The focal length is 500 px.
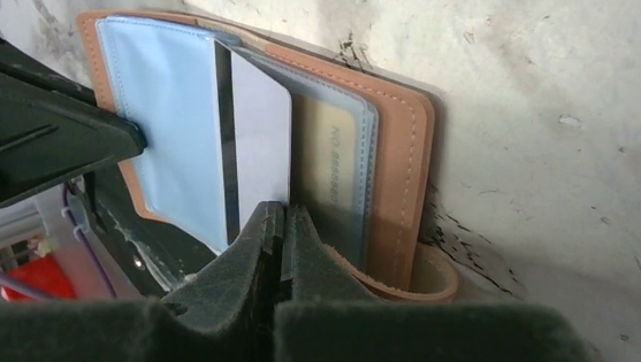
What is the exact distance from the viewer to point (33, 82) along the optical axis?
204 millimetres

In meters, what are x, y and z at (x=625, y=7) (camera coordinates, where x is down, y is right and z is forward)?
(-0.027, 0.048, 0.078)

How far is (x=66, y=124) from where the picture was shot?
203mm

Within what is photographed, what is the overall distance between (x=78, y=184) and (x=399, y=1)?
14.67 inches

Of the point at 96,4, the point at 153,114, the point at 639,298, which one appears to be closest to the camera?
the point at 639,298

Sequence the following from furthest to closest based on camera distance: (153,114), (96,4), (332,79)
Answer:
(96,4) → (153,114) → (332,79)

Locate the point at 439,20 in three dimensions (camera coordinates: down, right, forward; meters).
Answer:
(-0.034, 0.025, 0.103)

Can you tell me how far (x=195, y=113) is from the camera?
0.179m

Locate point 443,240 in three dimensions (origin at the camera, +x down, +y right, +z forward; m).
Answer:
(0.015, 0.031, 0.126)

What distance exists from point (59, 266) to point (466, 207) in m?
0.806

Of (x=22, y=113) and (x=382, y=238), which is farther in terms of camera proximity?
(x=22, y=113)

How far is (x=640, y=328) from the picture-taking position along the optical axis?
0.315 feet

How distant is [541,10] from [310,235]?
2.57 inches

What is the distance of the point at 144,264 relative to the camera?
0.351 metres

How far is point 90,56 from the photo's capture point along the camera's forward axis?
19.8 cm

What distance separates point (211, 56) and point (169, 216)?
9.5 cm

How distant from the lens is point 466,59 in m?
0.102

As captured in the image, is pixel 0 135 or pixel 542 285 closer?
pixel 542 285

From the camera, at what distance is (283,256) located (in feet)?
0.344

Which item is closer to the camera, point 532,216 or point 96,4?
point 532,216

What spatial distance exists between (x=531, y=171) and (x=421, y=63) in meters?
0.033

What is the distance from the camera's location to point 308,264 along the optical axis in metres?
0.096

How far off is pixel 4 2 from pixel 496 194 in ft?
1.647
